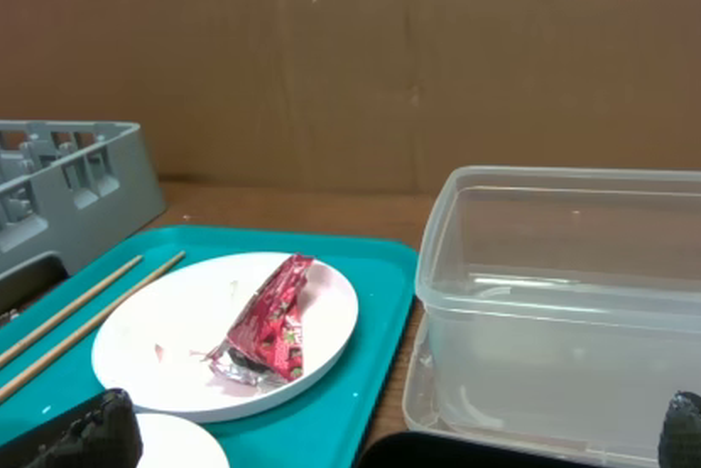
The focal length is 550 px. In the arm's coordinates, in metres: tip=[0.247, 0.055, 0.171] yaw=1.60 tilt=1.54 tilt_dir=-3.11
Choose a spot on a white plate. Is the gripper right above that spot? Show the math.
White plate: at (178, 315)
Where the gripper would land: below the image
Offset right in the image ≈ -0.182 m
Offset up in the image ≈ 0.279 m
Image right, in the arm's axes = (cos(yaw), sin(yaw)) = (cos(1.60), sin(1.60)) = (-0.029, 1.000)
Image up, in the arm's axes = (-sin(yaw), cos(yaw)) = (-1.000, -0.029)
Move = offset right × image right + offset up × image up = -0.182 × (-0.029, 1.000) + 0.279 × (-1.000, -0.029) = (-0.274, -0.190) m
Target = tip + move = (0.247, 0.055) + (-0.274, -0.190) = (-0.027, -0.135) m
Length of the move = √((-0.274)² + (-0.190)²) = 0.333 m
Lined up (within 0.02 m)? 0.333 ≥ 0.02, so no
